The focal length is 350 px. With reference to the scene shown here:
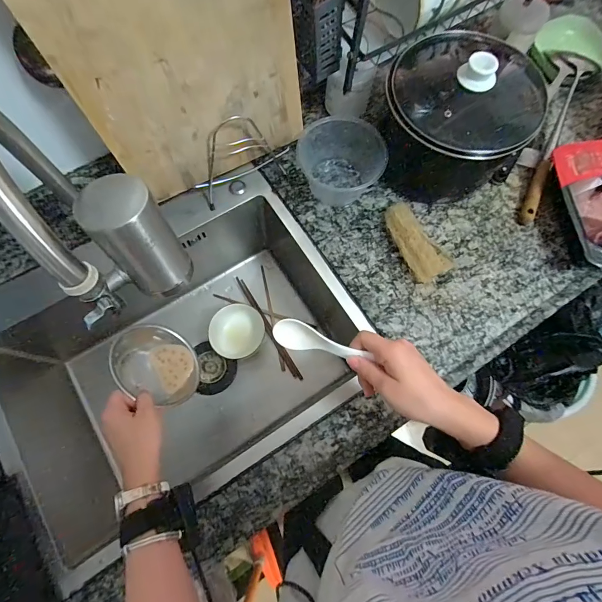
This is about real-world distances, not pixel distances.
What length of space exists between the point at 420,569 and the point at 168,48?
1.879 feet

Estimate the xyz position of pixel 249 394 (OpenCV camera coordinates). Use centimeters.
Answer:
(-10.5, 19.3, 71.9)

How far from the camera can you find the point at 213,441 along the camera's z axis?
676 millimetres

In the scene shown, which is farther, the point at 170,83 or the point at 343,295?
the point at 343,295

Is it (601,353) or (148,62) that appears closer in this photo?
(148,62)

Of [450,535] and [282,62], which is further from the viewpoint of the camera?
[282,62]

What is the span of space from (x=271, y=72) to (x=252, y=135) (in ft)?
0.288

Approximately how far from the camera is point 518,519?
264mm

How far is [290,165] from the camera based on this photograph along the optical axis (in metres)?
0.631

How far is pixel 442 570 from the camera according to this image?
265 millimetres

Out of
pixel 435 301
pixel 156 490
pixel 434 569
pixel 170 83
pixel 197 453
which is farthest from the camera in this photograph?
pixel 197 453

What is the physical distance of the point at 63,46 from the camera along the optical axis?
35.3 centimetres

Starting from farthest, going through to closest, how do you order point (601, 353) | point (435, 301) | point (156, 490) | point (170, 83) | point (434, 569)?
point (601, 353) > point (435, 301) > point (170, 83) > point (156, 490) > point (434, 569)

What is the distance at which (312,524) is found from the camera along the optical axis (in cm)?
46.3

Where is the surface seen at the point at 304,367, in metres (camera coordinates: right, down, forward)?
(0.007, 0.138, 0.720)

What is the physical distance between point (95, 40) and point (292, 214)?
338 mm

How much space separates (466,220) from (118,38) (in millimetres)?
547

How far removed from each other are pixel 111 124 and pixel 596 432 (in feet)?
5.167

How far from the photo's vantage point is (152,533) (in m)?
0.358

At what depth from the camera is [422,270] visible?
553 millimetres

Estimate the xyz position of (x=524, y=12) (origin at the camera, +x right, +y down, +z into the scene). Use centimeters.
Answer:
(40.6, -52.5, 63.4)

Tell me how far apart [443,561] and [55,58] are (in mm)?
584

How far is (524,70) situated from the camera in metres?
0.512
